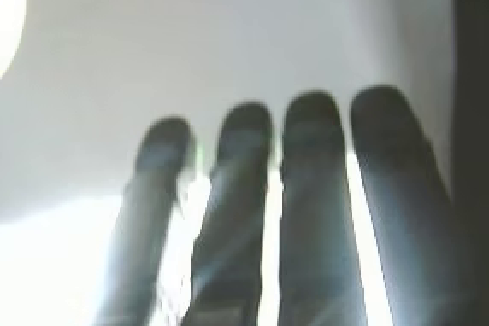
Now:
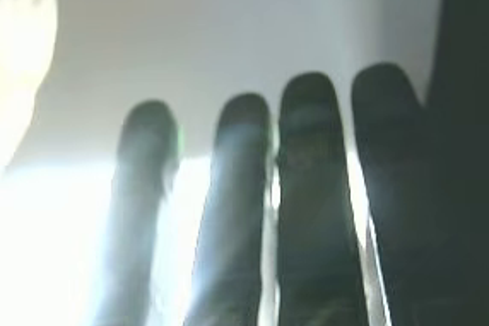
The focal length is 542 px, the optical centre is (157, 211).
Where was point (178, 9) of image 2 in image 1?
[194, 30]
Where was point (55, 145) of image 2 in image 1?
[91, 175]
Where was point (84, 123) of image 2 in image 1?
[117, 150]
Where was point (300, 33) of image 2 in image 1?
[312, 39]
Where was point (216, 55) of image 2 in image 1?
[235, 70]
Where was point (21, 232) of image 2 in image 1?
[65, 265]
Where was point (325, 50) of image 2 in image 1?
[340, 52]
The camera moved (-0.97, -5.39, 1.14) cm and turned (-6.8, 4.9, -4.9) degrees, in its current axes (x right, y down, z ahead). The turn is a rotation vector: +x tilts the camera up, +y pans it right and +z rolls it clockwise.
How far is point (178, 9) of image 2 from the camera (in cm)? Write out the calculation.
Same point in image 1: (194, 30)
Lens distortion: small
With the camera's turn undone = (194, 30) rotated by (6.8, -4.9, 4.9) degrees = (167, -42)
Parallax in y = -42 − 9 = -51 px
Pixels from centre = -42 − 211 = -253 px
Depth = (focal length × move down − pixels from centre × move ahead) ÷ parallax = (542 × (-5.39) − (-253) × 1.14) ÷ (-51) = (-2921.38 − (-288.42)) ÷ (-51) = -2632.96 ÷ (-51) = 51.6 cm
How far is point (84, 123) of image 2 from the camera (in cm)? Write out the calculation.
Same point in image 1: (117, 150)
Lens distortion: small
With the camera's turn undone = (117, 150) rotated by (6.8, -4.9, 4.9) degrees = (77, 77)
Parallax in y = 77 − 123 = -46 px
Pixels from centre = 77 − 211 = -134 px
Depth = (focal length × move down − pixels from centre × move ahead) ÷ parallax = (542 × (-5.39) − (-134) × 1.14) ÷ (-46) = (-2921.38 − (-152.76)) ÷ (-46) = -2768.62 ÷ (-46) = 60.2 cm
